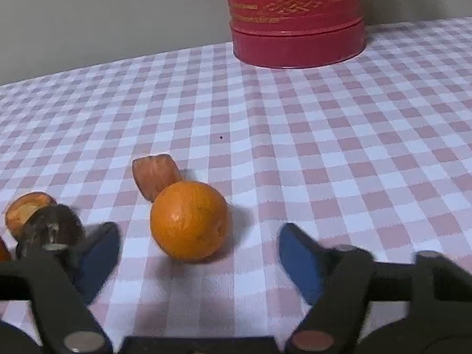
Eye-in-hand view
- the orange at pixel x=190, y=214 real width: 0.036 m.
